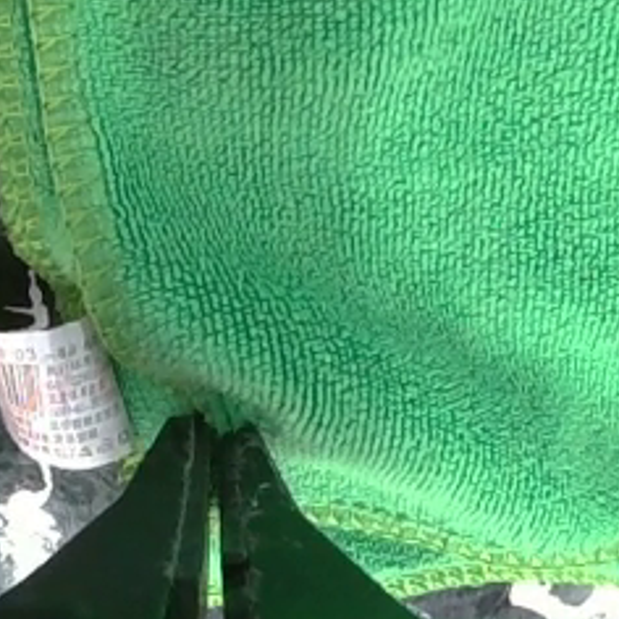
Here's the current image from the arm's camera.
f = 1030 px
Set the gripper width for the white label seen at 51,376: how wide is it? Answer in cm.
1.7 centimetres
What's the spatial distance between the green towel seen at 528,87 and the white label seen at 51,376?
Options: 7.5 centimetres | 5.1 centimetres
7.5 centimetres
